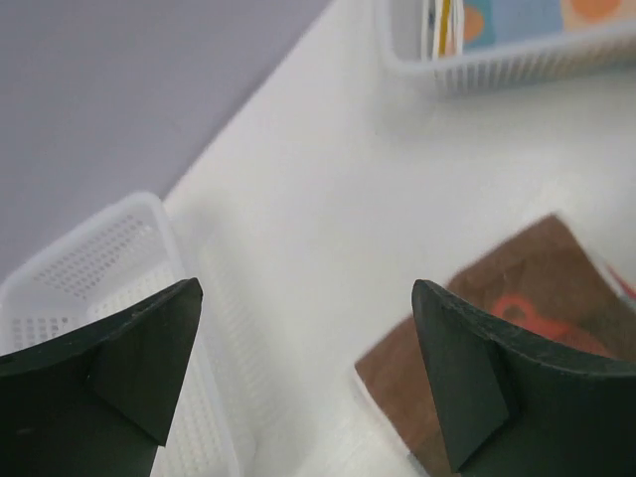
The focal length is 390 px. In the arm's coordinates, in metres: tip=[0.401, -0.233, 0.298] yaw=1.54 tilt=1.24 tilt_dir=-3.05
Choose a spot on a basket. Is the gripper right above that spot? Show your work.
Basket: at (120, 257)
Spot straight below the gripper: (410, 342)
Error right in the picture ≈ -0.360 m
Error up in the picture ≈ 0.118 m
Picture right, in the arm's axes = (cos(yaw), sin(yaw)) = (cos(1.54), sin(1.54)) = (0.031, 1.000)
Picture up, in the arm's axes = (-sin(yaw), cos(yaw)) = (-1.000, 0.031)
Move = error right × picture right + error up × picture up = -0.360 × (0.031, 1.000) + 0.118 × (-1.000, 0.031) = (-0.129, -0.356) m
New position = tip + move = (0.401, -0.233) + (-0.129, -0.356) = (0.272, -0.589) m
Length of the move = √((-0.129)² + (-0.356)²) = 0.379 m
Lined up (within 0.02 m)? 0.379 ≥ 0.02, so no
